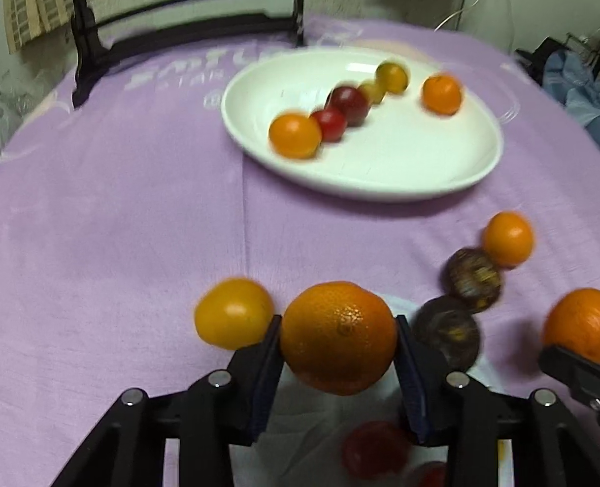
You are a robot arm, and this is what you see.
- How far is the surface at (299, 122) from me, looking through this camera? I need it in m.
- 0.207 meters
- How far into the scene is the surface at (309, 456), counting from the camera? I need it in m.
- 0.123 meters
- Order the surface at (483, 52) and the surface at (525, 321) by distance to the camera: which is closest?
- The surface at (525, 321)
